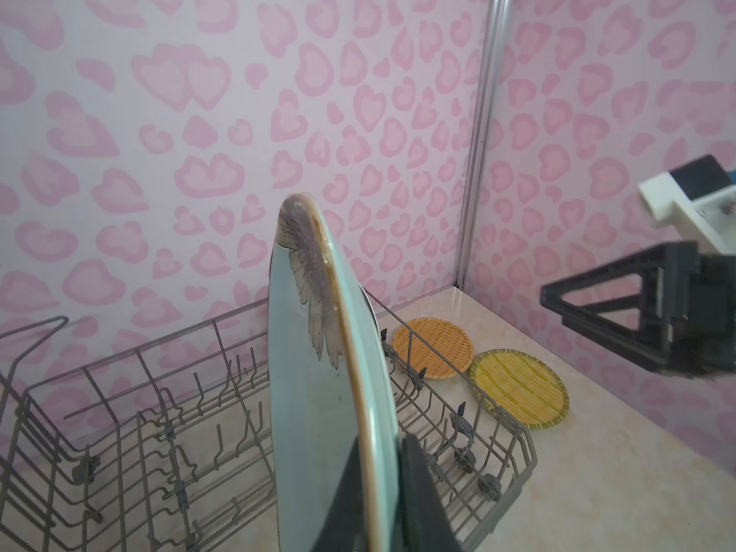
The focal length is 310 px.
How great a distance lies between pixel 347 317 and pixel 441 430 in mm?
534

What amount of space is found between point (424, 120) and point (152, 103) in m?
0.492

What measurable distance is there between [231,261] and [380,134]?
14.83 inches

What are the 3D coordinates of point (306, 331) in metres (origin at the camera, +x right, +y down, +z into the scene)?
(-0.038, 0.032, 0.193)

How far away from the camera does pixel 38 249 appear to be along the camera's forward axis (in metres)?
0.449

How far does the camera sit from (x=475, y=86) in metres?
0.701

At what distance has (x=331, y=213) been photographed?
65.3 cm

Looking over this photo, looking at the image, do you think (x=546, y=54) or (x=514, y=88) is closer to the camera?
(x=546, y=54)

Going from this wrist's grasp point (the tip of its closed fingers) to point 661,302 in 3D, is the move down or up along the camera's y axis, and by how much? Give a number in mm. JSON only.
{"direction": "up", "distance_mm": 37}

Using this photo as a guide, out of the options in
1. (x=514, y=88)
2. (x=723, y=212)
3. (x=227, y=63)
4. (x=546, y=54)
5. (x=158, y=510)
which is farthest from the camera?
(x=514, y=88)

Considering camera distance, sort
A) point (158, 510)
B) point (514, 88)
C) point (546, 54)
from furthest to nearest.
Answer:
point (514, 88)
point (546, 54)
point (158, 510)

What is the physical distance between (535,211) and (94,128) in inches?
31.47

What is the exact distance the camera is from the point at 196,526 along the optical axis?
1.315 ft

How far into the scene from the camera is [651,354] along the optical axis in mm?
167

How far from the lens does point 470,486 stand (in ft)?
1.502

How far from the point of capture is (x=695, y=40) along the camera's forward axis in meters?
0.422

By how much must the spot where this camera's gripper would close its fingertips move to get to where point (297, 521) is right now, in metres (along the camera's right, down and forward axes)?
(-0.041, 0.073, 0.075)

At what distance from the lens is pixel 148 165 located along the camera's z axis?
475mm

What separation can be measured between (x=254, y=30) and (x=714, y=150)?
0.708 meters

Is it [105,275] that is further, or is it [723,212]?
[105,275]

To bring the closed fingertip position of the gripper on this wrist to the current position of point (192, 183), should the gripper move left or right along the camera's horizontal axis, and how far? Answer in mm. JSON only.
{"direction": "left", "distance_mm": 283}

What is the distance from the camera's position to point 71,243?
1.524 ft

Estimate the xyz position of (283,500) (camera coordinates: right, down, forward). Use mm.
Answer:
(-49, 124, 185)

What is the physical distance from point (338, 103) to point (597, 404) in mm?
719

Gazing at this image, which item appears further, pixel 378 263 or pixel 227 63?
pixel 378 263

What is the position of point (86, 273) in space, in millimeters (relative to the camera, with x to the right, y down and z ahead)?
(-419, -4, 486)

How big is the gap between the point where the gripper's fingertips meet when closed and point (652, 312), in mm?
186
